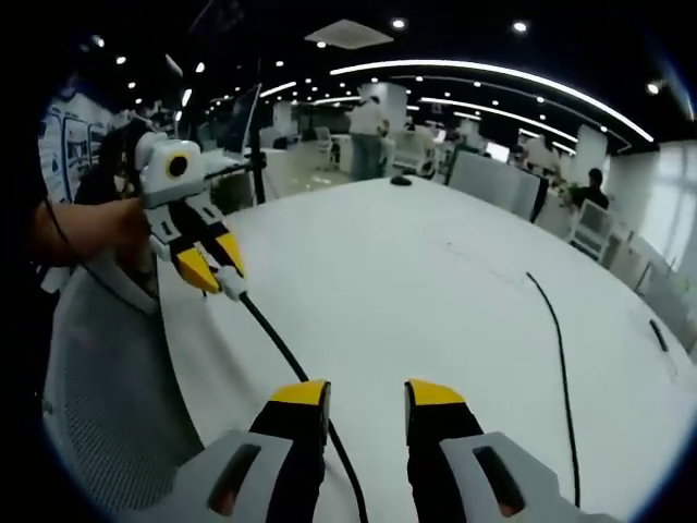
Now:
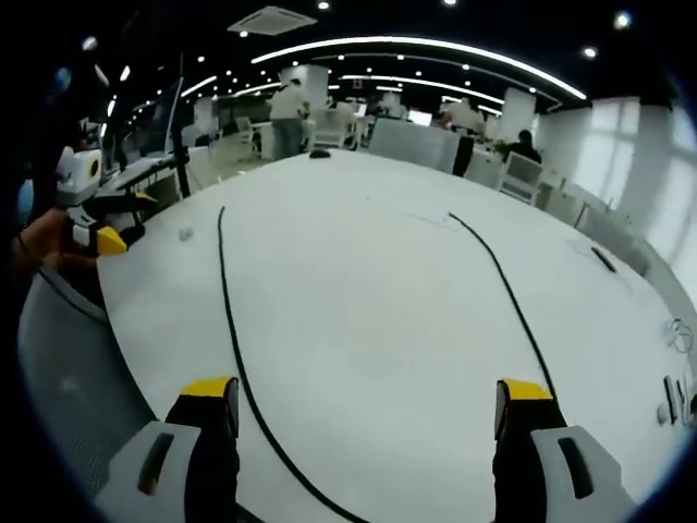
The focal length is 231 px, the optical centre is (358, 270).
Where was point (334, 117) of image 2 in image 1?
[414, 139]
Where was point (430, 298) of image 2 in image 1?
[490, 367]
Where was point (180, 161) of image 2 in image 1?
[256, 166]
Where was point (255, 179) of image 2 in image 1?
[331, 197]
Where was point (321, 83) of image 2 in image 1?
[400, 102]
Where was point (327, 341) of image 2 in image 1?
[383, 398]
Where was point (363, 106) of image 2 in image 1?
[442, 131]
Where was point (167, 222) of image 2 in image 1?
[236, 227]
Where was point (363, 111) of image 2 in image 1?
[442, 137]
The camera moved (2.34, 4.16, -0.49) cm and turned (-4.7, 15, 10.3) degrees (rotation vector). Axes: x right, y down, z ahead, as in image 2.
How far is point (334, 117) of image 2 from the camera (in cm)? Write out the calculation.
Same point in image 1: (414, 139)
Lens distortion: too large to triangulate
Estimated depth: about 268.6 cm
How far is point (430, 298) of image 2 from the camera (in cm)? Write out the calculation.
Same point in image 1: (490, 367)
Lens distortion: too large to triangulate
Estimated depth: about 30.5 cm
